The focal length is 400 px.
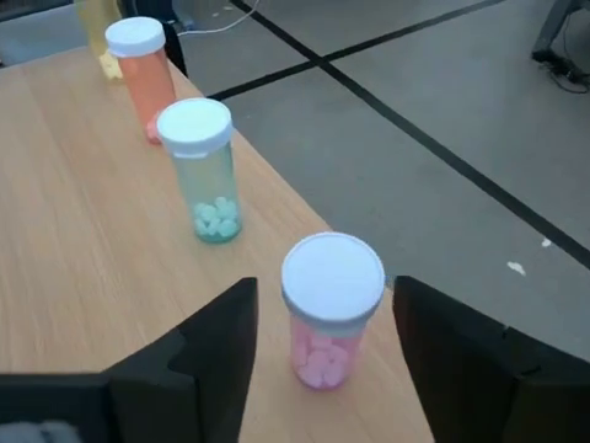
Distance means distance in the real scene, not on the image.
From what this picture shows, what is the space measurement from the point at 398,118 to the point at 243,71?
874 millimetres

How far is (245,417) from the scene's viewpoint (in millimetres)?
137

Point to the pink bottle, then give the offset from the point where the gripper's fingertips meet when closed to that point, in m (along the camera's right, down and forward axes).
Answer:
(330, 307), offset (0.000, 0.001, -0.015)

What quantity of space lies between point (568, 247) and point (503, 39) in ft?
4.983

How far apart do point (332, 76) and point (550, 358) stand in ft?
7.242

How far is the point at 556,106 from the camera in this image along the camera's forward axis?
1926 millimetres

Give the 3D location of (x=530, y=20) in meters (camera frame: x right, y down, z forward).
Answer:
(1.466, -1.252, 2.490)

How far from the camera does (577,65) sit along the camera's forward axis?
2.104 m

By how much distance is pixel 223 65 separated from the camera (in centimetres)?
218.5

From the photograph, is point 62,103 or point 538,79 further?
point 538,79

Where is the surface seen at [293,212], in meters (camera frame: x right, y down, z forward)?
(-0.001, -0.004, 0.195)

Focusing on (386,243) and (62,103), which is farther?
(386,243)

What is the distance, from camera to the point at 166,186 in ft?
0.678

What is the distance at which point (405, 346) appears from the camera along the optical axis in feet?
0.319

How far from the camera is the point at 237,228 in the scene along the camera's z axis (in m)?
0.185

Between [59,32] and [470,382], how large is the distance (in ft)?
1.488

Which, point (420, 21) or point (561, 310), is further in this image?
point (420, 21)

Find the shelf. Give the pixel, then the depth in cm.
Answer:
(27,222), 19.2 cm

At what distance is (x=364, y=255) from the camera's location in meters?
0.102
